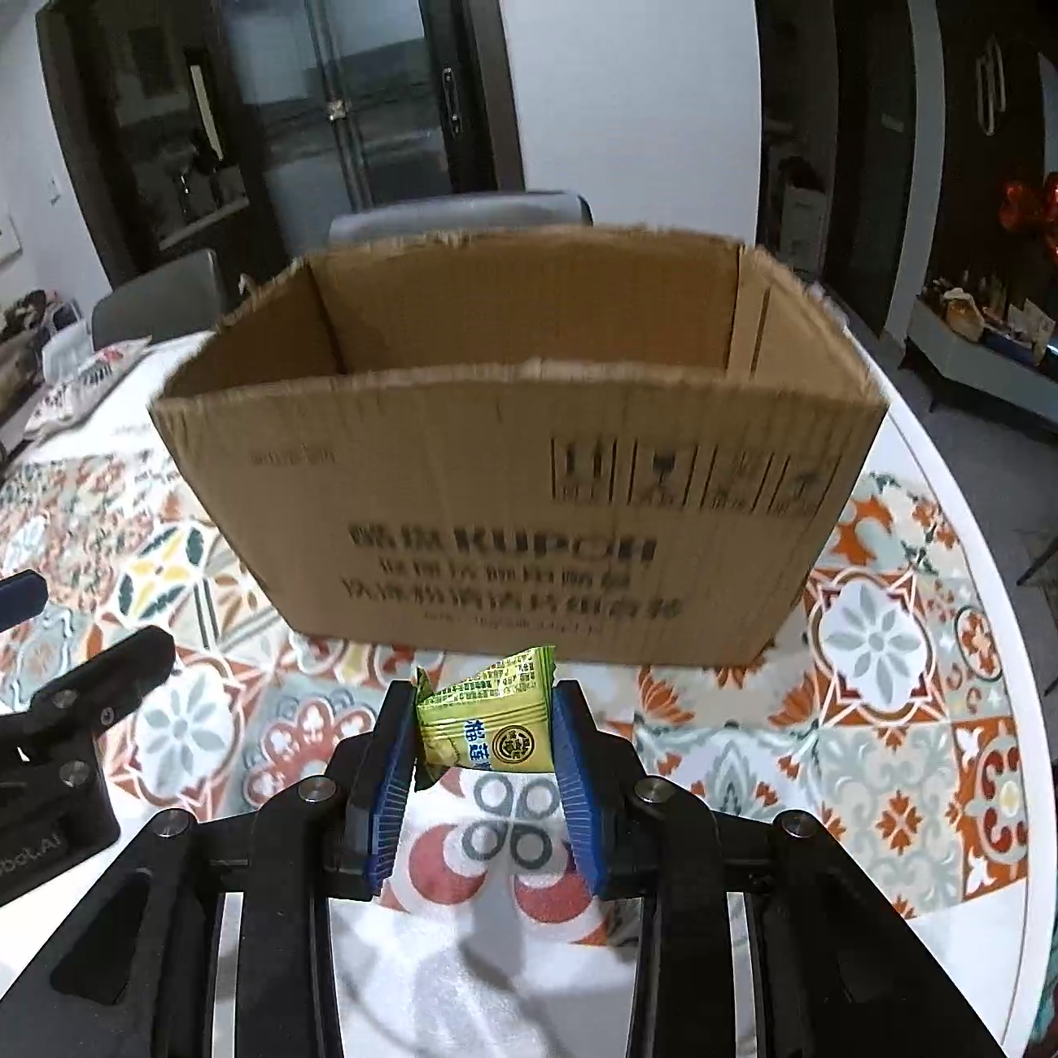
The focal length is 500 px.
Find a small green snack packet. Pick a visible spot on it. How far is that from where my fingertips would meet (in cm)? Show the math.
Where the fingertips would meet: pixel (488, 698), depth: about 12.9 cm
Small green snack packet: pixel (487, 721), depth: about 11.2 cm
Forward = object depth - fingertip depth = 11.2 - 12.9 = -1.7 cm
Right of the fingertips: about -0.1 cm
Down from the fingertips: about 0.1 cm
Straight-line distance = sqrt(forward^2 + right^2 + down^2) = sqrt((-1.7)^2 + (-0.1)^2 + 0.1^2) = 1.7 cm
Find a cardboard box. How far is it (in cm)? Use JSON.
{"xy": [596, 442], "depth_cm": 12.5}
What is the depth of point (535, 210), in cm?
50.9
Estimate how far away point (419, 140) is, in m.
1.009
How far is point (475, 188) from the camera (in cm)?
109.4
